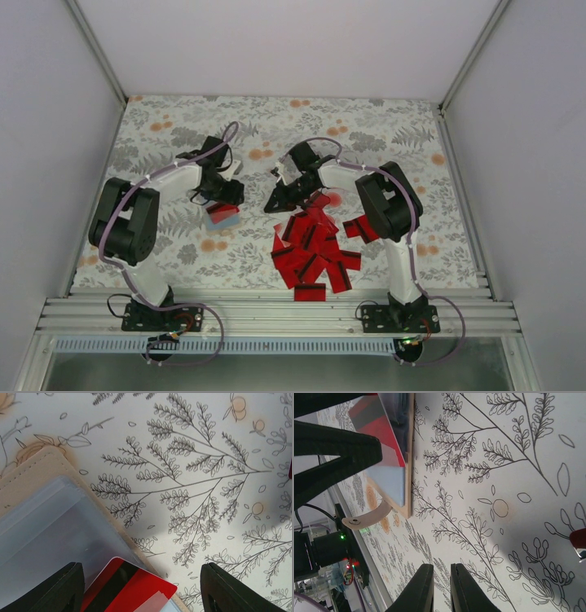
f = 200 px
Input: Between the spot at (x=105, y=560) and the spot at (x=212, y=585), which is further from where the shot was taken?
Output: spot at (x=105, y=560)
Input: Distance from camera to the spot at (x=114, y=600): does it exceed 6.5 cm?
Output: Yes.
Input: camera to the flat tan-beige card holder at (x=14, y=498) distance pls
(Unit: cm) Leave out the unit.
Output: 10.0
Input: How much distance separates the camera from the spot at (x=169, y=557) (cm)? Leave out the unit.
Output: 12.9
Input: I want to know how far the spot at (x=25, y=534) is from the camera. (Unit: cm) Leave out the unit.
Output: 10.4
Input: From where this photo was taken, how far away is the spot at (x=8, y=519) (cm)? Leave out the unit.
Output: 10.1
